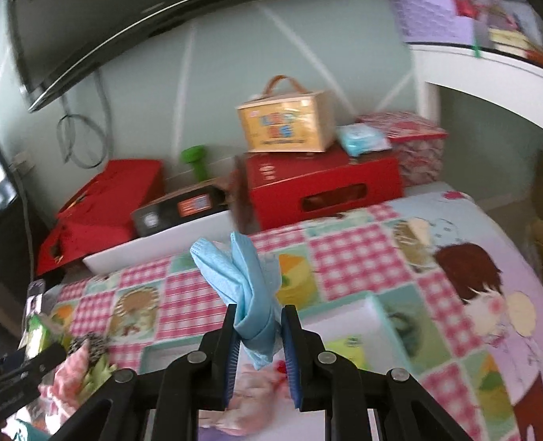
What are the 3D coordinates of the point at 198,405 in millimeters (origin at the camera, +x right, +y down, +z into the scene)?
(-22, 58, 57)

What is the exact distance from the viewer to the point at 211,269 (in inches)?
5.17

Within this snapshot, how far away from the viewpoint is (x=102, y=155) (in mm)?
614

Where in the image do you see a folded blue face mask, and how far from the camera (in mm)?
(245,285), 119 mm

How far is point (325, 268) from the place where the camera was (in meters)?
0.324

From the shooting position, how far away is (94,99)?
1.708ft

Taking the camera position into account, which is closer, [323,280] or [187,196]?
[323,280]

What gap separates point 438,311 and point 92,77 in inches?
37.07

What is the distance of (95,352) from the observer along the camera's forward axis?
254 millimetres

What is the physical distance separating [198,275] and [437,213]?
41.6cm

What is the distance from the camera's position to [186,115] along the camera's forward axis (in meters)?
0.610

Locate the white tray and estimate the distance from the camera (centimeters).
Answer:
(368, 304), 25.3 centimeters

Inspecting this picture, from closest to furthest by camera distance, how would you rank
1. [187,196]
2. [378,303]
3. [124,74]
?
1. [378,303]
2. [187,196]
3. [124,74]

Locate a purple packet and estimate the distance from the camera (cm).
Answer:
(210,438), 15.3 cm

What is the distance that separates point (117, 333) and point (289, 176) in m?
0.430

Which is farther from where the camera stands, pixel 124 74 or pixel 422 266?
pixel 124 74

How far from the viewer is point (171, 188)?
0.715m

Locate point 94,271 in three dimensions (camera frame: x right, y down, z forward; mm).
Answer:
(-444, 117, 482)

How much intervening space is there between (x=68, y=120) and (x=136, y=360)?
0.733 meters

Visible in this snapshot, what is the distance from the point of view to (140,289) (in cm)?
37.1
